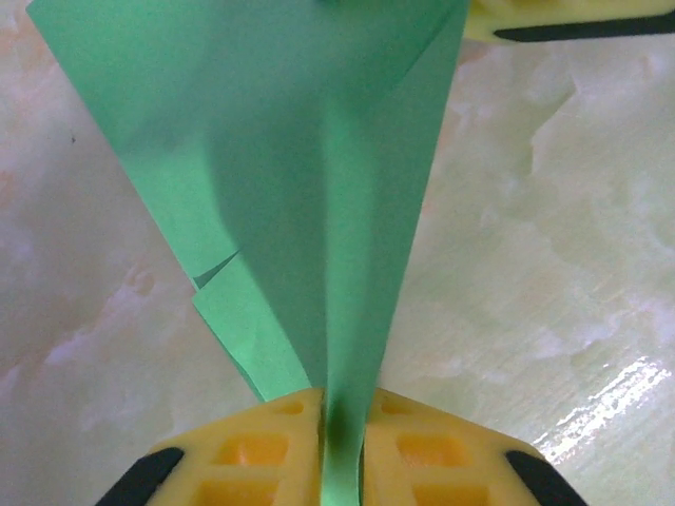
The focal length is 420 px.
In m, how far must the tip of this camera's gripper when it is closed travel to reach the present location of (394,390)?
0.023

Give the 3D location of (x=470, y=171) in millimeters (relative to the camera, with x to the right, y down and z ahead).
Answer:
(37, -23, 116)

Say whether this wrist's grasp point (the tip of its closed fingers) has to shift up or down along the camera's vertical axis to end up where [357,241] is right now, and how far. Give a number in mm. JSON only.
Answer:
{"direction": "up", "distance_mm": 33}

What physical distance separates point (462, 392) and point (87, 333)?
0.110 m

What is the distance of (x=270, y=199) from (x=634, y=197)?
9.9 cm

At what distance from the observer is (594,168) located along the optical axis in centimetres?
11.2

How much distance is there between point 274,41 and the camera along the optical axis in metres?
0.125

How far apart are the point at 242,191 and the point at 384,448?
82 mm

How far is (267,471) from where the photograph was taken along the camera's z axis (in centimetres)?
5.9

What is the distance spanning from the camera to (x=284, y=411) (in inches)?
3.06

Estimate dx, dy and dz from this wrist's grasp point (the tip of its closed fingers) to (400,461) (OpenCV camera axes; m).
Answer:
(0.008, 0.001, -0.034)

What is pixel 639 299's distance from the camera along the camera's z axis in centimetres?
10.7

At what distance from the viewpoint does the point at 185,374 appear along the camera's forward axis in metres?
0.119

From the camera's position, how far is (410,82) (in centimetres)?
12.0

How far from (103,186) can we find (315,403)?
9.7 centimetres

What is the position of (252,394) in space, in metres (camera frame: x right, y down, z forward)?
(-0.024, 0.040, 0.116)

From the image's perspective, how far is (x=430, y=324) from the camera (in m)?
0.113

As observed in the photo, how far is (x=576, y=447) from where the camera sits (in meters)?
0.105

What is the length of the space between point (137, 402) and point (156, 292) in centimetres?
3.2

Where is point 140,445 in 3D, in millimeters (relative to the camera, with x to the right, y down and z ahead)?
(-57, 56, 118)

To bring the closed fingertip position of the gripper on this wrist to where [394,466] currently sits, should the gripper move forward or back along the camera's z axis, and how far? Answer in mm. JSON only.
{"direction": "back", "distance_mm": 35}

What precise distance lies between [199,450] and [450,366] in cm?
7.0
